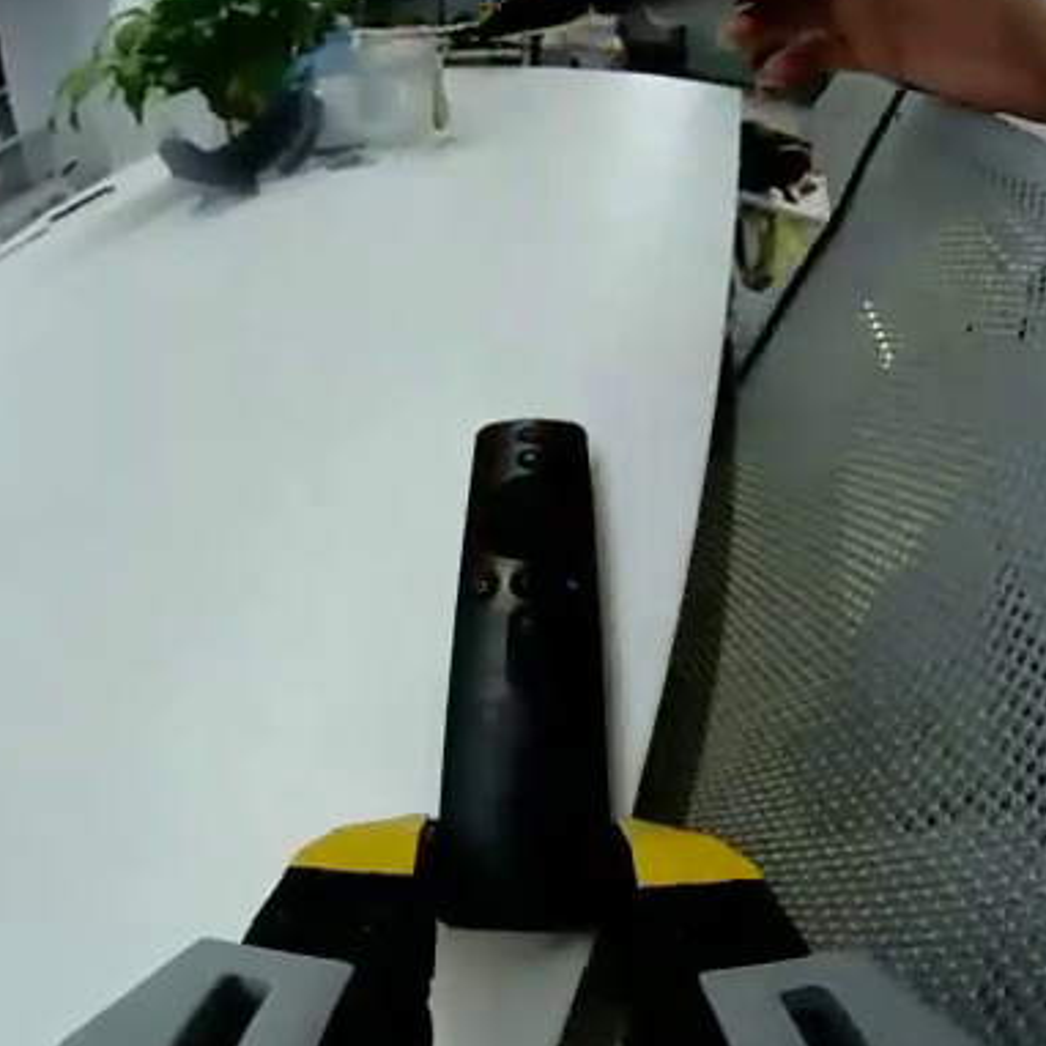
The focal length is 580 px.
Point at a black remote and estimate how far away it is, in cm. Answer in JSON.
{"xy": [524, 683], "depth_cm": 12.1}
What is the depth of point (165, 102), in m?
0.421
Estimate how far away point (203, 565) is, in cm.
17.5
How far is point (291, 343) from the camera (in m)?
0.258
